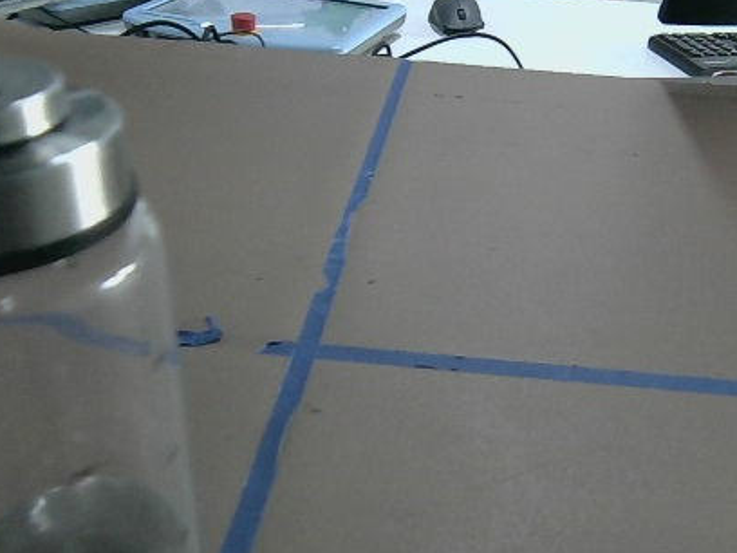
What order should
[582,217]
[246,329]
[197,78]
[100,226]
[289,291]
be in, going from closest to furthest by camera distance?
[100,226], [246,329], [289,291], [582,217], [197,78]

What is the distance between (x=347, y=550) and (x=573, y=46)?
0.958m

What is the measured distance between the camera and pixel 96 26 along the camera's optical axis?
1.072 metres

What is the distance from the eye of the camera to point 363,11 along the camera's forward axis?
1090 mm

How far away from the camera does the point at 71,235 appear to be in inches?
5.85

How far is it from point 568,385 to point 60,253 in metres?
0.250

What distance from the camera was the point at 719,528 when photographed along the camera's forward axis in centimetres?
28.6

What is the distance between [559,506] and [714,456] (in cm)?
7.1

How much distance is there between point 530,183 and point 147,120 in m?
0.262

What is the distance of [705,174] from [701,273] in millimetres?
132

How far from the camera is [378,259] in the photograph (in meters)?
0.434

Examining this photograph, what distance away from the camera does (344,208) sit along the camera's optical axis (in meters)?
0.479

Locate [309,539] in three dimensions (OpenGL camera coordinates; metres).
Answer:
(-0.019, -0.087, -0.282)

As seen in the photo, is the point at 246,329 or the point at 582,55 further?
the point at 582,55

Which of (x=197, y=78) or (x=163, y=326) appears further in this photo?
(x=197, y=78)

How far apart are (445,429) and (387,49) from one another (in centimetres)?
79.9

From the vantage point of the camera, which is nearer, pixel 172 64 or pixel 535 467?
pixel 535 467

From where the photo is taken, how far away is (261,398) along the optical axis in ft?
1.120

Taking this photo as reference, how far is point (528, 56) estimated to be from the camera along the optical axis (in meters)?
1.055

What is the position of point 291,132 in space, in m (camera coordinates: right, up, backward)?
(-0.051, 0.097, -0.569)

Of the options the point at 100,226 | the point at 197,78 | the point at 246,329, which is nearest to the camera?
the point at 100,226

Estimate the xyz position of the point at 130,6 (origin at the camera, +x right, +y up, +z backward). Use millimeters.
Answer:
(-304, 348, -1100)

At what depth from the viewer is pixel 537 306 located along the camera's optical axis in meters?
0.400
